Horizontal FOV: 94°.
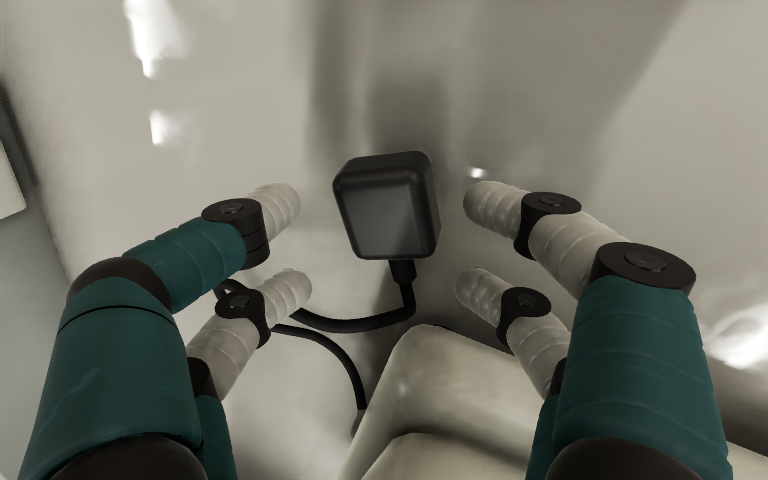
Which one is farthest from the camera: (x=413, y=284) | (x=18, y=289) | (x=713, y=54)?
(x=18, y=289)

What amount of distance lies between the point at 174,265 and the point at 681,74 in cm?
16.5

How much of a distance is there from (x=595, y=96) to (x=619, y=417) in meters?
0.124

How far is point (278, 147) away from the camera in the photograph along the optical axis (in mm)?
179

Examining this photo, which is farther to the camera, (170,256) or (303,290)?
(303,290)

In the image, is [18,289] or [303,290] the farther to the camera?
[18,289]

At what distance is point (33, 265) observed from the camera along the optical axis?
265 millimetres

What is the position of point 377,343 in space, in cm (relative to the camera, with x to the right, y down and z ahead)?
(-0.4, 6.8, 23.6)

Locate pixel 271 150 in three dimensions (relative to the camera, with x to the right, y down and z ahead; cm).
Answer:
(-5.7, -4.5, 18.1)

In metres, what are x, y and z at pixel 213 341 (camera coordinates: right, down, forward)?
(-0.051, 0.030, 0.107)

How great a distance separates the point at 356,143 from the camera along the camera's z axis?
0.546 feet

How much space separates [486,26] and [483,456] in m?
0.173

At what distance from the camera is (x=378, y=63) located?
14.6 centimetres

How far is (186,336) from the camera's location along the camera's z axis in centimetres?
29.6

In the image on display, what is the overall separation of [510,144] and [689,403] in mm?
119

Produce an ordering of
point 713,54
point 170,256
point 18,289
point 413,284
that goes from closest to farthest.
point 170,256 → point 713,54 → point 413,284 → point 18,289

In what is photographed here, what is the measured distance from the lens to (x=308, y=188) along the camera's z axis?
187mm

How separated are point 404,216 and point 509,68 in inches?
2.69

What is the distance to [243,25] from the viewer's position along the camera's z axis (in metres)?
0.152

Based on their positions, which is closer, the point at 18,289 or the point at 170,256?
the point at 170,256

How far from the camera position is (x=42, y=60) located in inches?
7.46

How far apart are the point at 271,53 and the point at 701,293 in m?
0.216

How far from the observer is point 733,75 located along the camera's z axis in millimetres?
118
